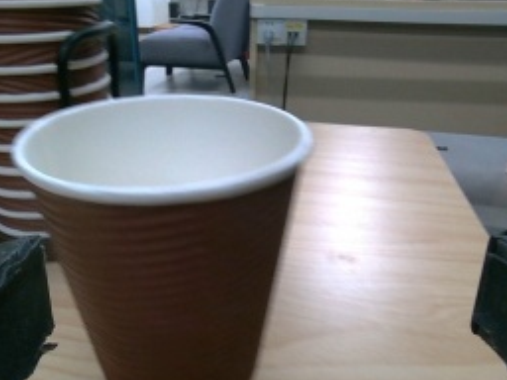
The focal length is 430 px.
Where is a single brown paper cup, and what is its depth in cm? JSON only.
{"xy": [167, 250], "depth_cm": 10.8}
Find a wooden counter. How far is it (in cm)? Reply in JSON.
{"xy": [448, 68], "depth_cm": 147.8}
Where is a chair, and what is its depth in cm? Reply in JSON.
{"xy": [193, 42], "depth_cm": 350.4}
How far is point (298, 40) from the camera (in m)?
1.514
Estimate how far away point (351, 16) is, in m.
1.436
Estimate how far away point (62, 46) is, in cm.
21.3
